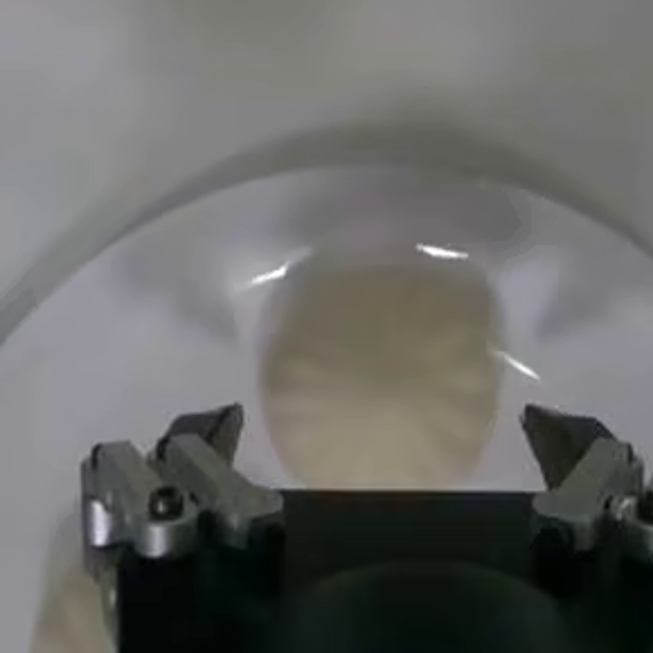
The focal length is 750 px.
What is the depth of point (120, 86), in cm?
27.6
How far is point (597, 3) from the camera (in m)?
0.298
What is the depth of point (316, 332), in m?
0.265
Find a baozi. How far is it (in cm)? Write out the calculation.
Position in the image: (377, 372)
Endpoints: (260, 367), (507, 367)
Apparent size = 507 − 260 = 247 px
True size ≈ 8.9 cm
Depth = focal length × true size ÷ apparent size = 750 × 8.9 ÷ 247 = 27.0 cm
